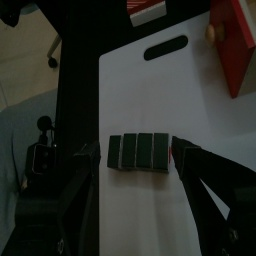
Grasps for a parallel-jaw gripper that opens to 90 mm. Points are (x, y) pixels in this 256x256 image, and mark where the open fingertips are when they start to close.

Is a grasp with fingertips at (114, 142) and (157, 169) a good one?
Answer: No

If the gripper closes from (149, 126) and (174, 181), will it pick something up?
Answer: Yes

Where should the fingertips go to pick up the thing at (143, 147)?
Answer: [[139, 180], [141, 129]]

